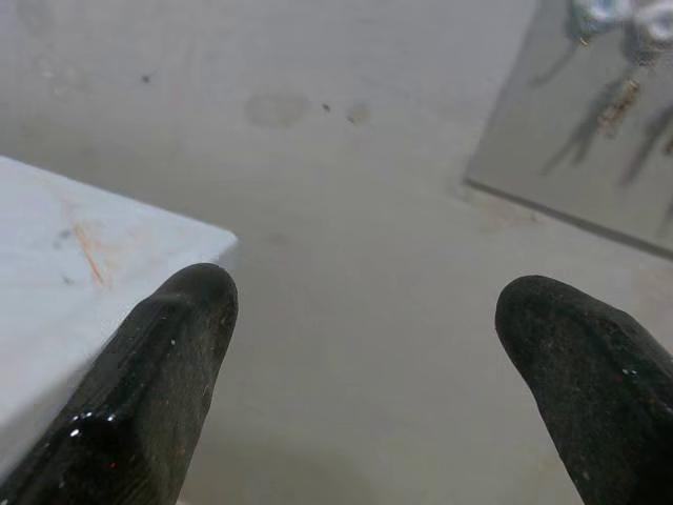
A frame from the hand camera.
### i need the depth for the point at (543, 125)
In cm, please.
46.7

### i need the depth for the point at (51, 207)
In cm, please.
40.5

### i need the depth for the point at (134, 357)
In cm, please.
6.3

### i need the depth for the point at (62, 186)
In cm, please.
45.7

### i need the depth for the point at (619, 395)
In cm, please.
6.3

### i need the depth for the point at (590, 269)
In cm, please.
51.0

